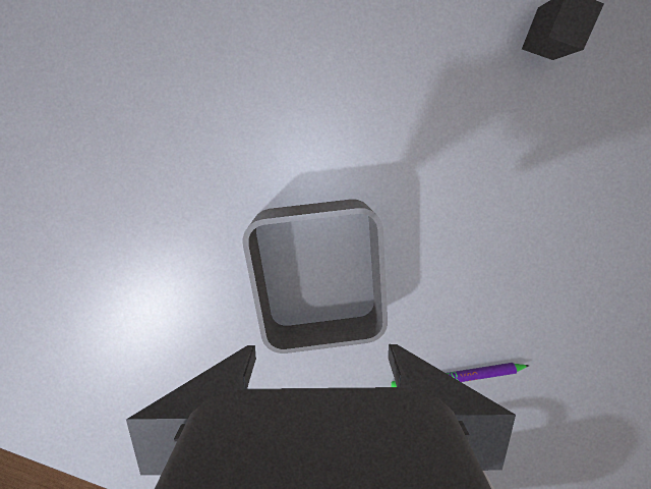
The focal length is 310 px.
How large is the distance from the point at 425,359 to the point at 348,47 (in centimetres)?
24.8

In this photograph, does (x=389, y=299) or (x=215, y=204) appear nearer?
(x=215, y=204)

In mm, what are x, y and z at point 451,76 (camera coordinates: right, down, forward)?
(82, -110, 201)

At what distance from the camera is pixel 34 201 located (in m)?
0.21

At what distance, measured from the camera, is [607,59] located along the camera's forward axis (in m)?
0.20

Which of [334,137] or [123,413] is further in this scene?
[123,413]

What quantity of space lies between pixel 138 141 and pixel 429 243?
0.22m

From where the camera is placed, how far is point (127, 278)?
0.758 feet

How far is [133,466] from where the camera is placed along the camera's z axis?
0.947 feet

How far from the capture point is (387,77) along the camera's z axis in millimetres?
199

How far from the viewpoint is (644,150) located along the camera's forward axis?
8.79 inches

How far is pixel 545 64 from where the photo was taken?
0.662 feet

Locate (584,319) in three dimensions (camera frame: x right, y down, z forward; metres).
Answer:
(0.225, 0.065, 0.266)

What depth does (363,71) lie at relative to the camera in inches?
7.76

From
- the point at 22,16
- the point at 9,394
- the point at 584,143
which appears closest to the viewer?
the point at 22,16

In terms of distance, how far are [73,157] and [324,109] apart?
16.9 centimetres

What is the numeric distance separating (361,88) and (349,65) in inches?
0.60
